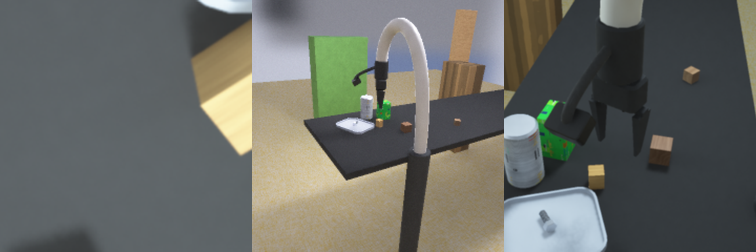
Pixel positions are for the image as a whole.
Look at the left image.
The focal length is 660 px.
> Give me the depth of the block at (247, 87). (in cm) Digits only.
22
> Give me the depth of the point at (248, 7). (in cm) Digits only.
23
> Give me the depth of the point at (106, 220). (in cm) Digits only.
29
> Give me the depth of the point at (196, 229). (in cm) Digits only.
30
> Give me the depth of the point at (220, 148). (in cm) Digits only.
27
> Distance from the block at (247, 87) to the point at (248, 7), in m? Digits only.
0.03
